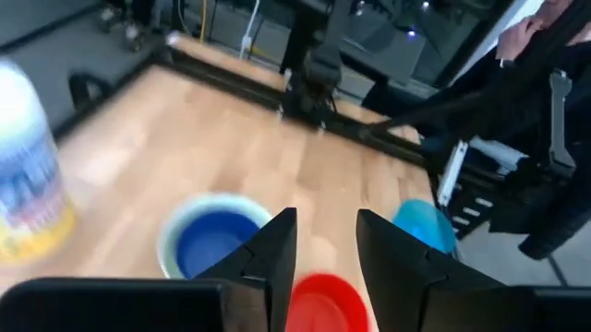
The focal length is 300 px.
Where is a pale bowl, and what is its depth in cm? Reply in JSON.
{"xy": [175, 242], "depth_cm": 38.4}
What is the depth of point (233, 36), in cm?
231.1
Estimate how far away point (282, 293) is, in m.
0.076
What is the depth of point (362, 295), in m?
0.475
